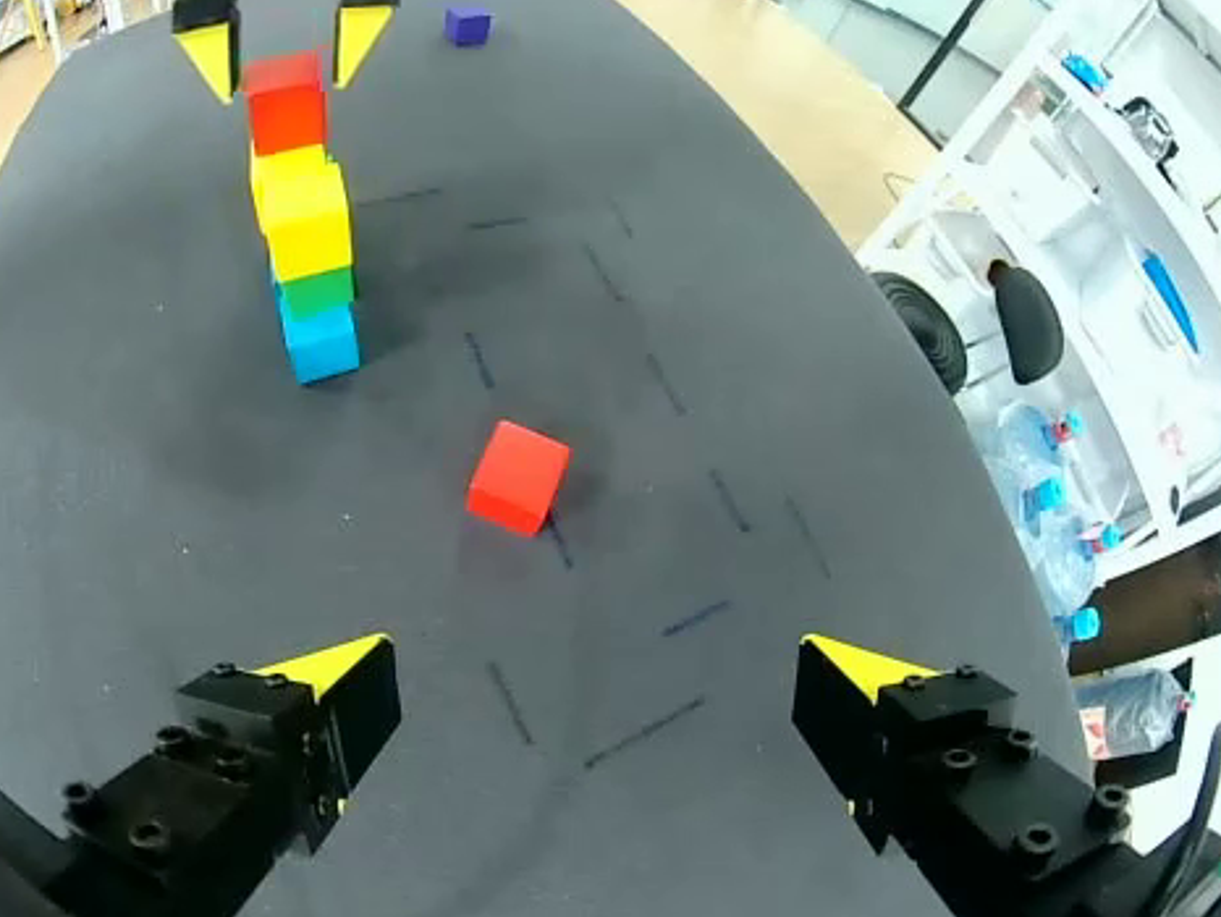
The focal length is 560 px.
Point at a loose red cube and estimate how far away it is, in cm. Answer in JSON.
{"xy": [517, 480], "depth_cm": 20.2}
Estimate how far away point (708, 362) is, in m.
0.29
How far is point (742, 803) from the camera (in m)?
0.20
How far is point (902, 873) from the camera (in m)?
0.20
